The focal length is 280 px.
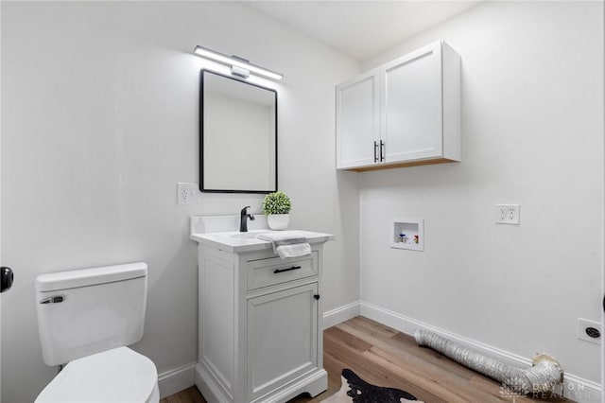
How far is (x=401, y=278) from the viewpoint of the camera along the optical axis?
2.43 m

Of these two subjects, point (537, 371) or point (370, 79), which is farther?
point (370, 79)

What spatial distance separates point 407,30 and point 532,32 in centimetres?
88

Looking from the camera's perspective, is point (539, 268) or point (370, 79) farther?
point (370, 79)

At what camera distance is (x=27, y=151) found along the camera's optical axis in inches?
50.8

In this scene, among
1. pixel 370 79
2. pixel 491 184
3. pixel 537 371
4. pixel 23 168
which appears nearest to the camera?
pixel 23 168

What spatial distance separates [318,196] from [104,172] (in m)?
1.52

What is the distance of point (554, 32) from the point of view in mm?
1642

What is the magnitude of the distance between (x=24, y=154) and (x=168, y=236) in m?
0.74

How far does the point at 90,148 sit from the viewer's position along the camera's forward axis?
4.70ft

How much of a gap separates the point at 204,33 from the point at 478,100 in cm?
191

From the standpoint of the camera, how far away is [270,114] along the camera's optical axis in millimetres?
2107

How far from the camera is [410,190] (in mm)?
2363

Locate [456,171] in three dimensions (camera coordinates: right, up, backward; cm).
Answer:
(114, 22, -209)

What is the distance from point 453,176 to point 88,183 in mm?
2321

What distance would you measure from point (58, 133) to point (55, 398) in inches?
44.3

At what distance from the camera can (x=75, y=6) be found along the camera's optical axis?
1.40 m

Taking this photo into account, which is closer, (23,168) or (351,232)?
(23,168)

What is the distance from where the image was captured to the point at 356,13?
210cm

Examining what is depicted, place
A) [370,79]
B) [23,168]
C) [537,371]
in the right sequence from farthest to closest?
1. [370,79]
2. [537,371]
3. [23,168]

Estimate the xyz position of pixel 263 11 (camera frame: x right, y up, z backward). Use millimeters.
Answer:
(-289, 1396, -2070)

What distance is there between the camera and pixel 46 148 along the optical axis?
1.33 m

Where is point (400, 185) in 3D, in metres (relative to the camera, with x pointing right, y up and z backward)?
(0.85, 0.14, -2.44)
